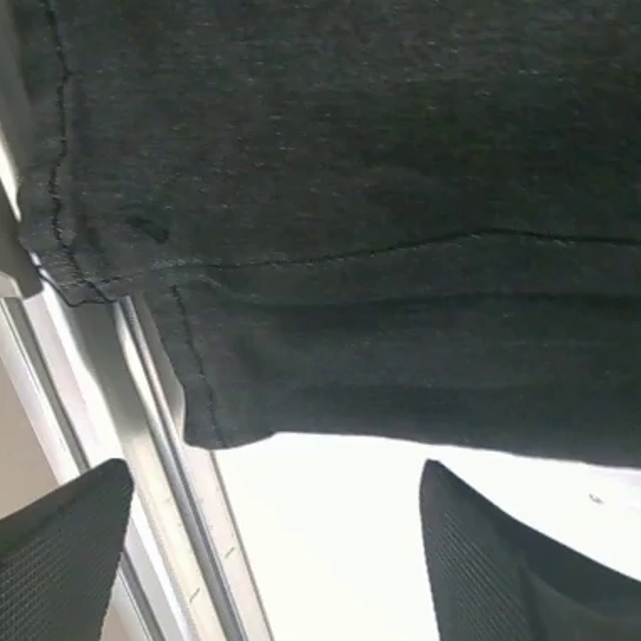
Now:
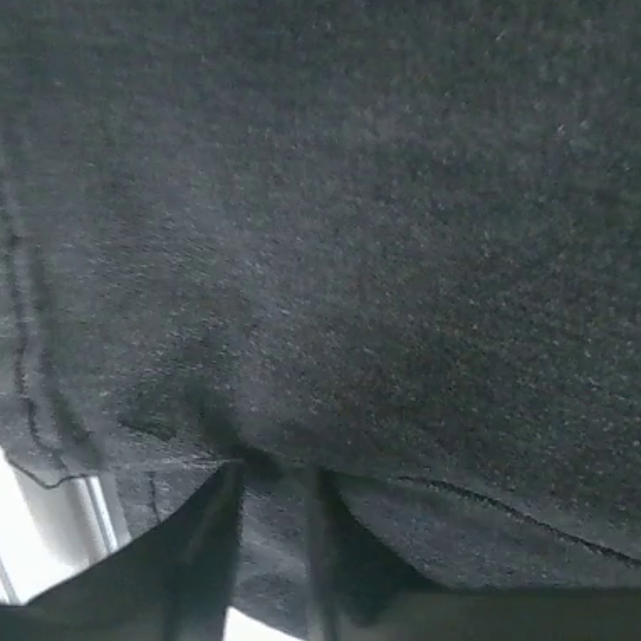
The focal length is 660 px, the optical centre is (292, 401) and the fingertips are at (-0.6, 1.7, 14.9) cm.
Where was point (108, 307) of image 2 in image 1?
[127, 123]
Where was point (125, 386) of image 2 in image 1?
[133, 190]
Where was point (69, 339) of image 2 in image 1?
[95, 151]
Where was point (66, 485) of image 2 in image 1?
[105, 313]
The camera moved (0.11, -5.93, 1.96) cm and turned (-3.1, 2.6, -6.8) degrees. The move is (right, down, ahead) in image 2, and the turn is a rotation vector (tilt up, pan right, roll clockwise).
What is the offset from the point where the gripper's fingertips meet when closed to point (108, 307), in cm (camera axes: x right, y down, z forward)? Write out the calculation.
Match in image 1: (127, 123)
Lens distortion: small
With the camera's turn undone = (127, 123) rotated by (3.1, -2.6, 6.8) degrees = (128, 56)
Shift in y = 56 − 307 = -251 px
Pixels from centre = 56 − 401 = -345 px
Depth = (focal length × move down − pixels from centre × move ahead) ÷ shift = (660 × (-5.93) − (-345) × 1.96) ÷ (-251) = (-3913.8 − (-676.2)) ÷ (-251) = -3237.6 ÷ (-251) = 12.9 cm
Right of the camera = (x − centre x) × depth ÷ focal length = (108 − 292) × 12.9 ÷ 660 = -3.6 cm
Down from the camera = (y − centre y) × depth ÷ focal length = (307 − 401) × 12.9 ÷ 660 = -1.8 cm
Offset = (right, down, depth) − fingertips = (-3.6, -1.8, 12.9) − (-0.6, 1.7, 14.9) = (-3.0, -3.5, -2.0) cm
Would closing now pinch that exact spot? no
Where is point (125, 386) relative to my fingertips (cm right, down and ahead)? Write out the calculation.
Match in image 1: (133, 190)
Lens distortion: small
With the camera's turn undone = (133, 190) rotated by (3.1, -2.6, 6.8) degrees = (127, 127)
Shift in y = 127 − 386 = -259 px
Pixels from centre = 127 − 401 = -274 px
Depth = (focal length × move down − pixels from centre × move ahead) ÷ shift = (660 × (-5.93) − (-274) × 1.96) ÷ (-259) = (-3913.8 − (-537.04)) ÷ (-259) = -3376.76 ÷ (-259) = 13.0 cm
Right of the camera = (x − centre x) × depth ÷ focal length = (125 − 292) × 13.0 ÷ 660 = -3.3 cm
Down from the camera = (y − centre y) × depth ÷ focal length = (386 − 401) × 13.0 ÷ 660 = -0.3 cm
Offset = (right, down, depth) − fingertips = (-3.3, -0.3, 13.0) − (-0.6, 1.7, 14.9) = (-2.7, -2.0, -1.9) cm
Would closing now pinch that exact spot? no
